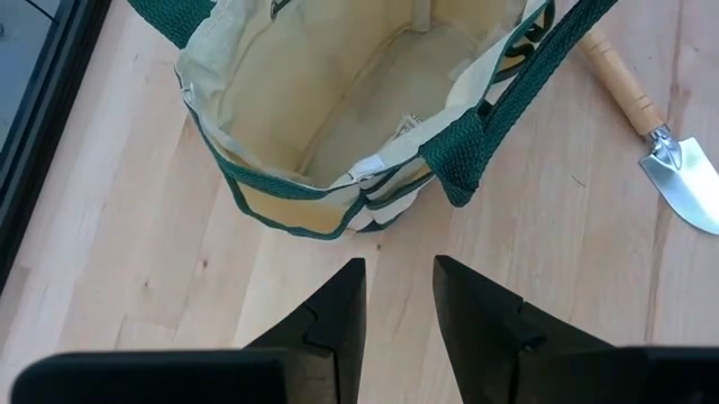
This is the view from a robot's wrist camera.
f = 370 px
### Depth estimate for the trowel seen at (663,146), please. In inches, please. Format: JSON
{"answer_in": 10.2}

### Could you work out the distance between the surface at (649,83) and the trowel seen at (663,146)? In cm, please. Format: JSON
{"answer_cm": 5.1}

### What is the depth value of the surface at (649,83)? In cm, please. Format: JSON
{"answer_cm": 27.1}

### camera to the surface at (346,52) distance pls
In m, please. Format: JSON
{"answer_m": 0.270}

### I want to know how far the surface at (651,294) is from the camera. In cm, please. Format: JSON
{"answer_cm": 24.4}

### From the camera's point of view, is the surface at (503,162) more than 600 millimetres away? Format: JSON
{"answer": false}

